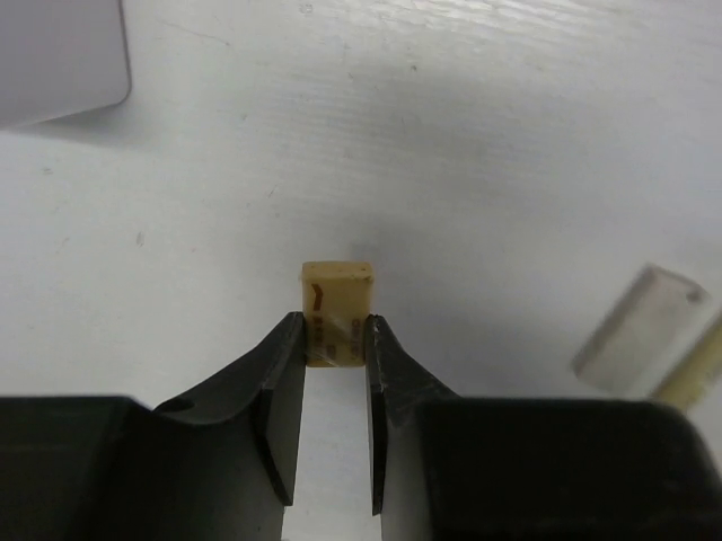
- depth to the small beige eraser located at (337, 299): 13.9 cm
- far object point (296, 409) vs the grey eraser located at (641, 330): the grey eraser located at (641, 330)
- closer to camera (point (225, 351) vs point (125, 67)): point (125, 67)
